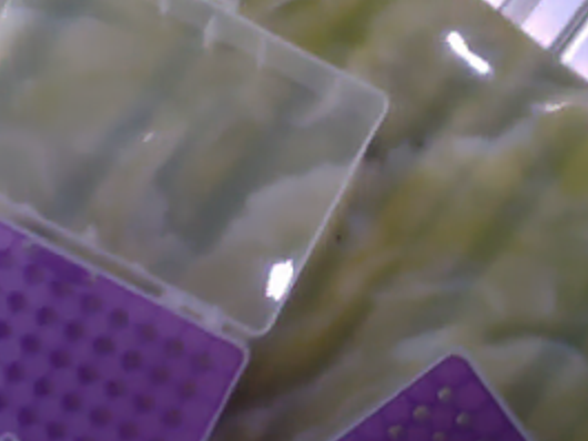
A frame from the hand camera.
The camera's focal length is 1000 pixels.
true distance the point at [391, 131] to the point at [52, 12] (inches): 4.6
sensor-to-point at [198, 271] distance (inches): 12.9
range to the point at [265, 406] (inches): 12.8
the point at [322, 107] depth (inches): 13.1
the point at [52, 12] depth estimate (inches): 13.2
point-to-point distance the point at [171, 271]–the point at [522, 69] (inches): 5.3
